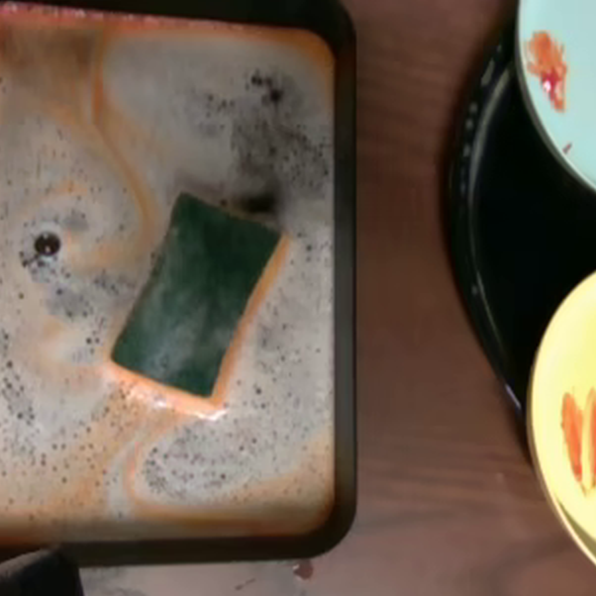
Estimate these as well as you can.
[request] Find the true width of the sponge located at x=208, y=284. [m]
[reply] 0.049 m
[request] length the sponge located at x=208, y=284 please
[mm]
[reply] 84 mm
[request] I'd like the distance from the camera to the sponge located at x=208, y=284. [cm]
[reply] 29.5 cm
